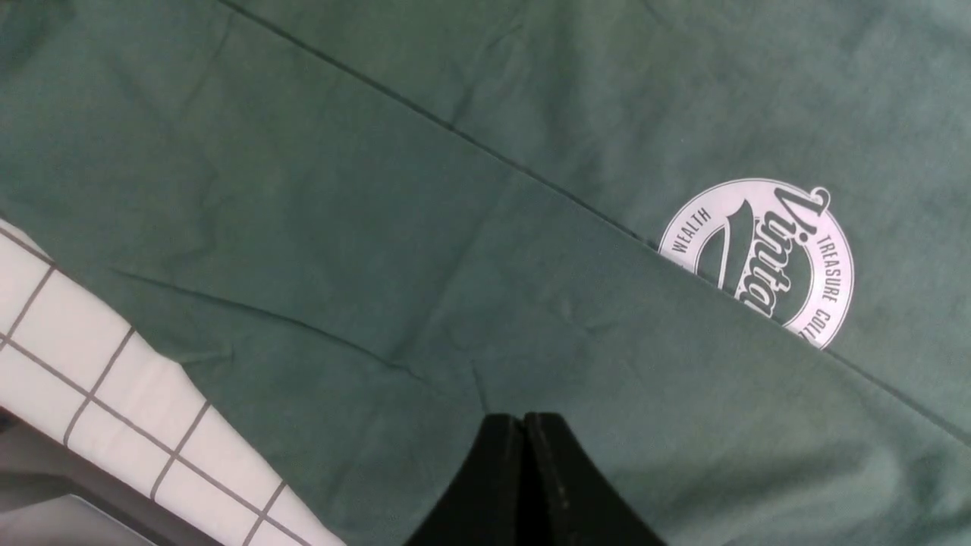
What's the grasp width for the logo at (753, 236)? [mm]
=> 53 millimetres
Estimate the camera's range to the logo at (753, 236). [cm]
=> 29.5 centimetres
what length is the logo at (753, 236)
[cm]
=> 7.5 centimetres
